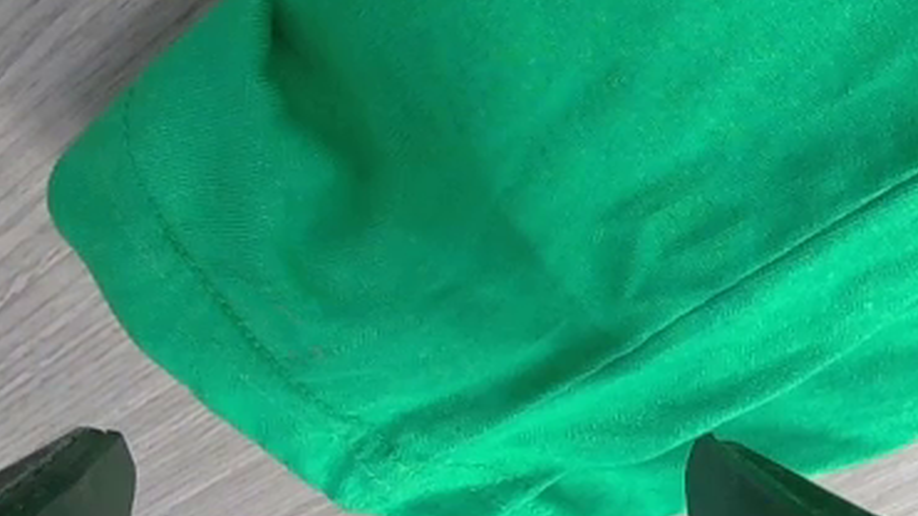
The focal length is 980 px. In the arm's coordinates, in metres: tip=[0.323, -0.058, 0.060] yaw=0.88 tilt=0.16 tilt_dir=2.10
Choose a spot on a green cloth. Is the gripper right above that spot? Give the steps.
Green cloth: at (755, 90)
Where the gripper would land: (402, 376)
Gap right in the picture ≈ 0.049 m
Gap up in the picture ≈ 0.049 m
Picture right, in the arm's axes = (cos(yaw), sin(yaw)) = (cos(0.88), sin(0.88)) = (0.637, 0.771)
Picture up, in the arm's axes = (-sin(yaw), cos(yaw)) = (-0.771, 0.637)
Move = gap right · picture right + gap up · picture up = 0.049 · (0.637, 0.771) + 0.049 · (-0.771, 0.637) = (-0.007, 0.069) m
Goal = tip + move = (0.323, -0.058) + (-0.007, 0.069) = (0.316, 0.011) m
Length of the move = √((-0.007)² + 0.069²) = 0.069 m
Lined up (within 0.02 m)? 0.069 ≥ 0.02, so no
